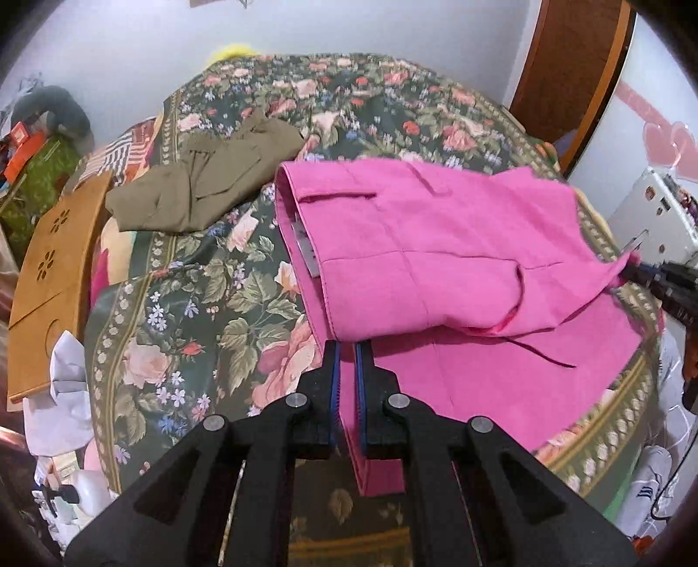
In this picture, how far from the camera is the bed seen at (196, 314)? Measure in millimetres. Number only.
235
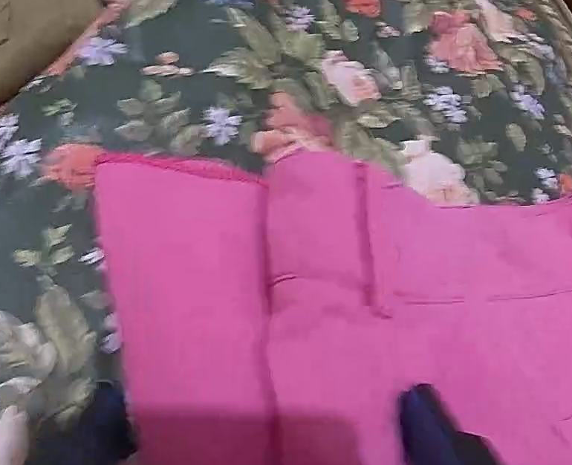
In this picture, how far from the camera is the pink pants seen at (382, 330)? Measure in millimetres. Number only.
119
